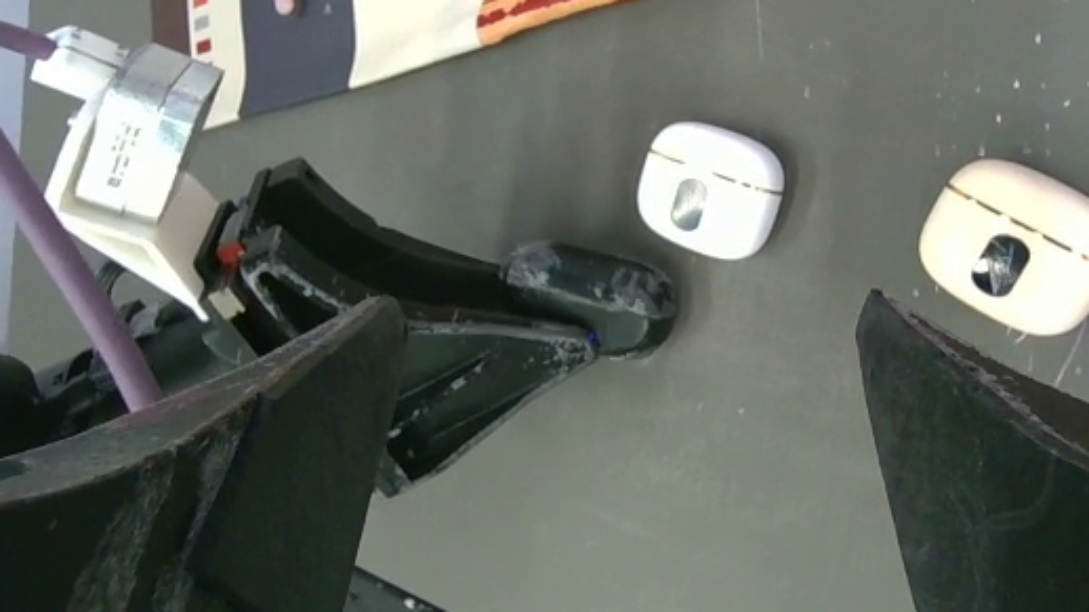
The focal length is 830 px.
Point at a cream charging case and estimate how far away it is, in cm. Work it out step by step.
Pixel: (1026, 249)
Edges: (987, 313), (1054, 180)
Apparent span = sqrt((1054 - 987)**2 + (313 - 180)**2) = 149 px
Real span ~ 4.4 cm
Distance from the camera = focal length * real span / apparent span = 830 * 4.4 / 149 = 24.5 cm
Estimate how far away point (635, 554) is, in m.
0.332
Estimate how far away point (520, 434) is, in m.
0.362
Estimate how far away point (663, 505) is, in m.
0.326
